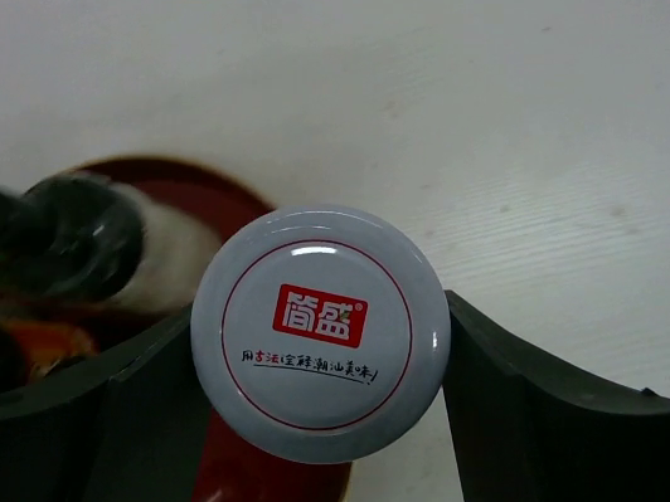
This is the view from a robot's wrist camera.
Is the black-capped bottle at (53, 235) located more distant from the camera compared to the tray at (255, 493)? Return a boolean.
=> False
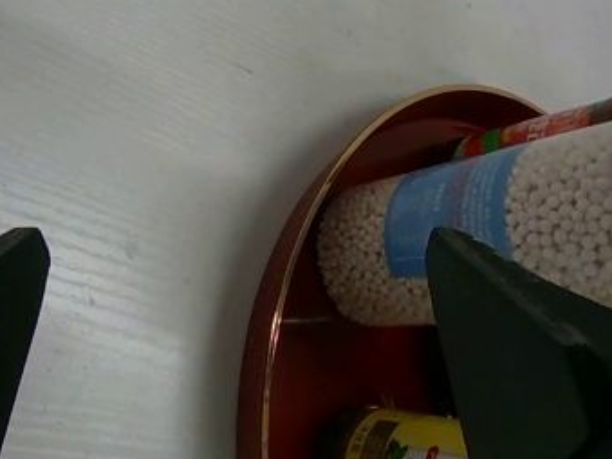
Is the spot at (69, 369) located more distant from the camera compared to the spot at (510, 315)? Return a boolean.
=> True
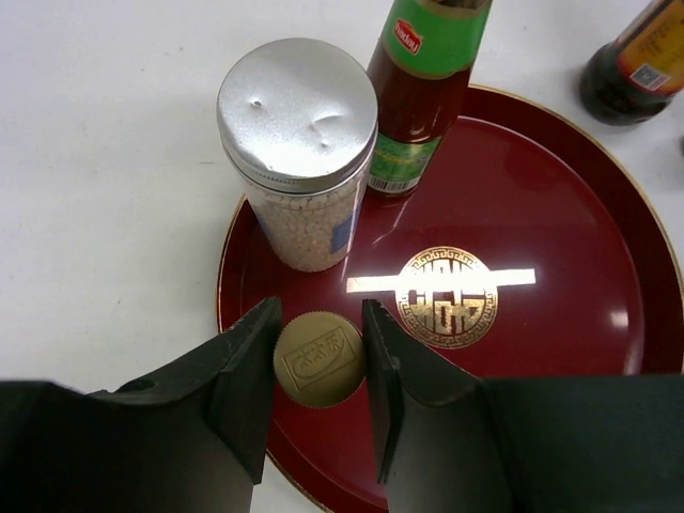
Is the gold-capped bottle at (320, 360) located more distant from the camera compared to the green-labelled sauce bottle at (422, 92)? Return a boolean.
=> False
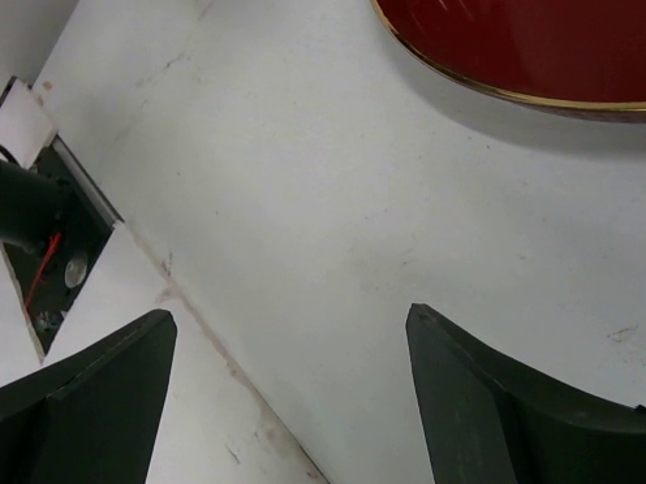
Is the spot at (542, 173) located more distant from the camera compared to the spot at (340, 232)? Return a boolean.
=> False
